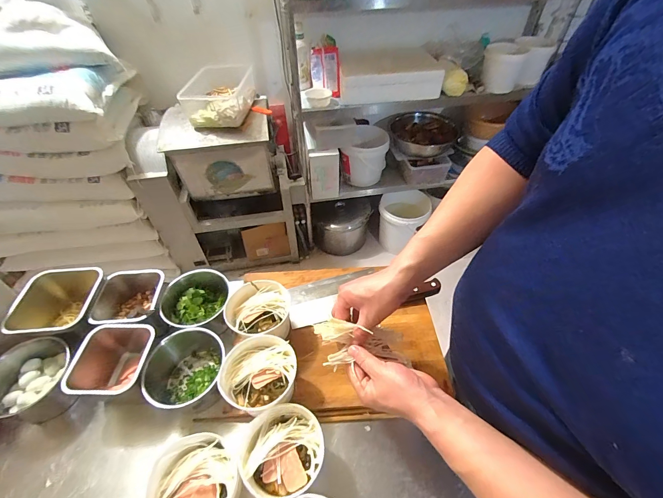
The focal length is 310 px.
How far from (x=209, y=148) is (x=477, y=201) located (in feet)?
3.628

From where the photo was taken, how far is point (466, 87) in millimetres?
1342

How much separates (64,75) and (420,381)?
144.1cm

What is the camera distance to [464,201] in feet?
1.378

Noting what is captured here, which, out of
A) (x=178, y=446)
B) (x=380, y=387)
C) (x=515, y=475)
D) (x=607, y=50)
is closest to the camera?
(x=607, y=50)

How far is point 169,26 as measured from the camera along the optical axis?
1306 mm

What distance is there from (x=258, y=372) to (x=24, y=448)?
1.337 ft

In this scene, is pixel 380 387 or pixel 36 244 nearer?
pixel 380 387

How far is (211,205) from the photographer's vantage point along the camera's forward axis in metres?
1.537

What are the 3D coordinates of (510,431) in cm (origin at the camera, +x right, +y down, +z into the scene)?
(19.5, 19.9, 34.2)

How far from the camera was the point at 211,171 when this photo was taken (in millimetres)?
1338

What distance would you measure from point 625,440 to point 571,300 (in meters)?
0.086

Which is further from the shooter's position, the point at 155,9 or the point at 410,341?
the point at 155,9

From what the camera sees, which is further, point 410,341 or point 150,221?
point 150,221

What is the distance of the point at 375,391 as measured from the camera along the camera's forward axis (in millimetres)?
417

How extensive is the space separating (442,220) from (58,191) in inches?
59.96

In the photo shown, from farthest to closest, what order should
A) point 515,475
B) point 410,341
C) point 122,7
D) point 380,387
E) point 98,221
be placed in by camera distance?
1. point 98,221
2. point 122,7
3. point 410,341
4. point 380,387
5. point 515,475

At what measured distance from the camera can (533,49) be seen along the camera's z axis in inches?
52.62

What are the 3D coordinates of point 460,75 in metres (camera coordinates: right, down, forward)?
(0.547, -0.732, 1.331)

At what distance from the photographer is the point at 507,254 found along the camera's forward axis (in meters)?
0.306

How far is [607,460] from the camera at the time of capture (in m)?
0.195

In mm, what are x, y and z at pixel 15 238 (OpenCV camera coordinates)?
(-1369, -45, 1374)

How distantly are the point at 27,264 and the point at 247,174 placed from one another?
3.702 feet
